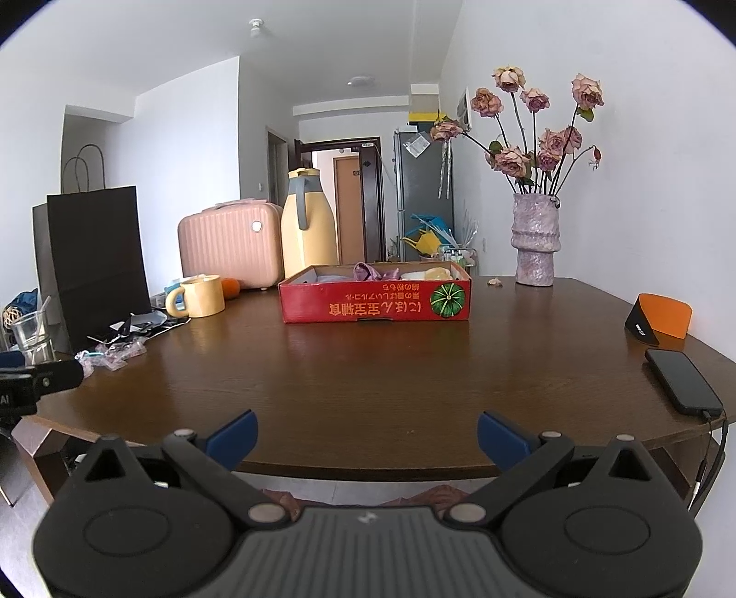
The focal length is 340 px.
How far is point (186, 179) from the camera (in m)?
2.733
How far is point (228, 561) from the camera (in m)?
0.041
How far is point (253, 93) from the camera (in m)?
2.759
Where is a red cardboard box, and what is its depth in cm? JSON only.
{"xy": [377, 306], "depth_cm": 56.7}
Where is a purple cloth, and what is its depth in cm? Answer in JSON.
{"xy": [361, 271], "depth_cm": 70.7}
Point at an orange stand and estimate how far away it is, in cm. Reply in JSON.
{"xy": [663, 318], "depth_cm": 43.8}
